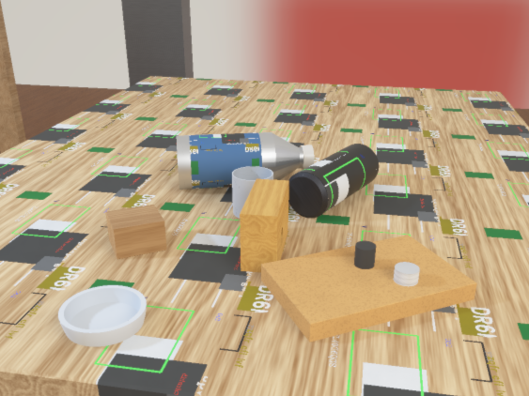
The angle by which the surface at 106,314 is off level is 0 deg.
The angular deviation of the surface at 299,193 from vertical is 0 deg.
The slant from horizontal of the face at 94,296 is 79 deg.
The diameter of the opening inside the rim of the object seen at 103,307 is 6 centimeters.
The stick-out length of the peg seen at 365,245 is 2 centimeters.
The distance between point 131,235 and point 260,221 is 13 centimeters.
